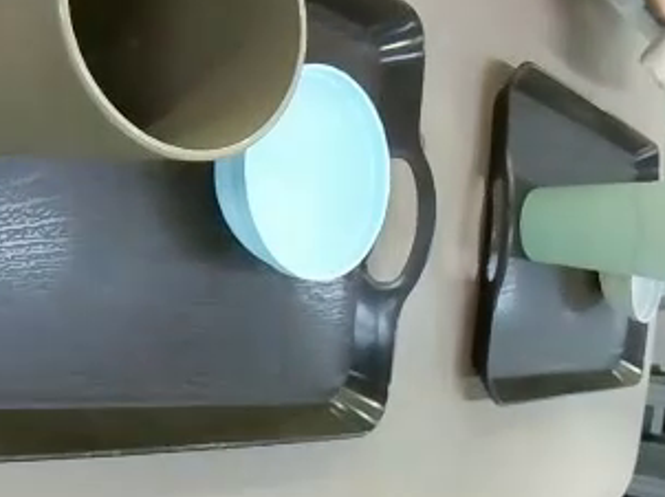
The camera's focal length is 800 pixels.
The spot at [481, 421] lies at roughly 0.673 m from the camera.
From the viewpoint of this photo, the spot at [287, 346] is 0.481 m away.
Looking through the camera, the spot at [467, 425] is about 0.657 m away.
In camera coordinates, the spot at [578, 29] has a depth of 0.788 m.
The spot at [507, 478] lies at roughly 0.723 m from the camera.
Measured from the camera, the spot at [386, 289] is 0.529 m away.
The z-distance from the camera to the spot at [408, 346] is 0.584 m.
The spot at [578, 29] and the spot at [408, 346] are 0.414 m apart.
